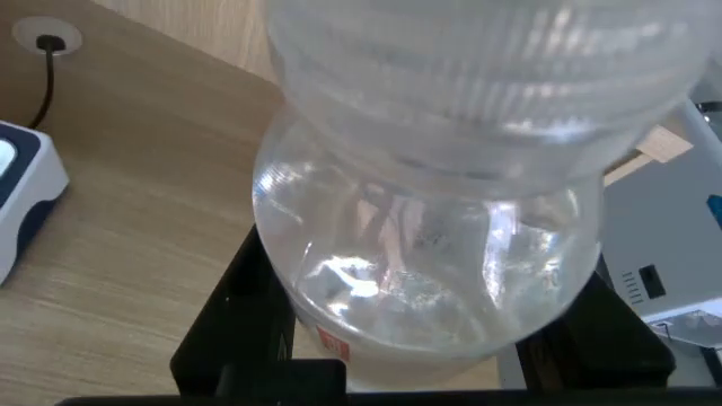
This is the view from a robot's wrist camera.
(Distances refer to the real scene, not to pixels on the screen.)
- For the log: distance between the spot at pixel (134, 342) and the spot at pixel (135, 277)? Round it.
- about 5 centimetres
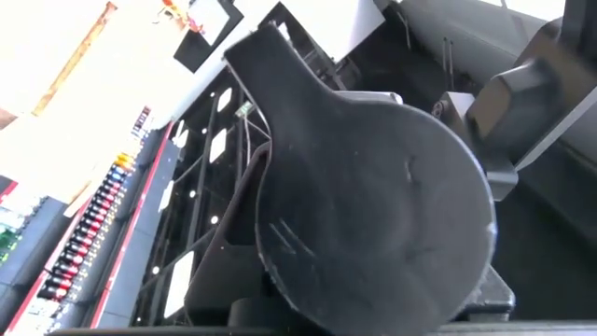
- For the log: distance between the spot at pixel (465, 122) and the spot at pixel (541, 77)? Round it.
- about 5 centimetres
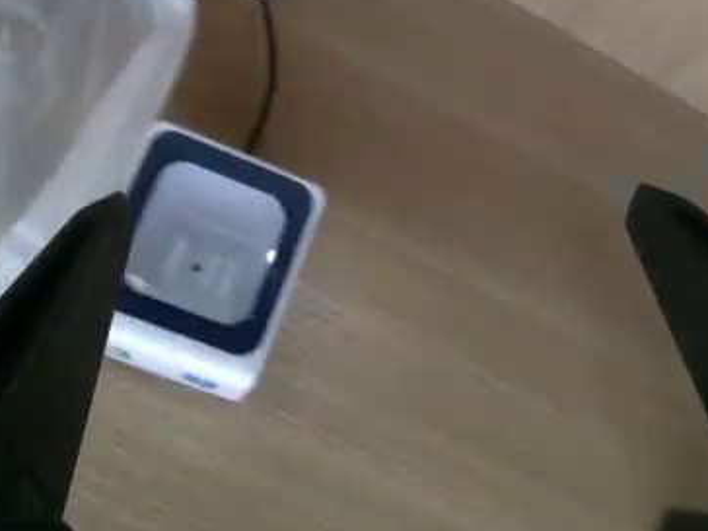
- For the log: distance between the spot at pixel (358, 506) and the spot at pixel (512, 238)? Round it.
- about 19 centimetres
